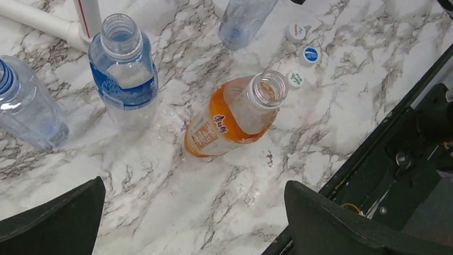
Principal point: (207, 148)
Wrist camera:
Please state where the blue label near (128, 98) is relative to the camera as three numbers (x, y, z) in cm, using axes x right, y down, z forward.
-7.3, -4.6, 28.1
Determine where the orange bottle lies with respect to the gripper's fingertips, reporting x, y, z in cm with camera axes x right, y down, z forward.
3.5, -5.0, 10.2
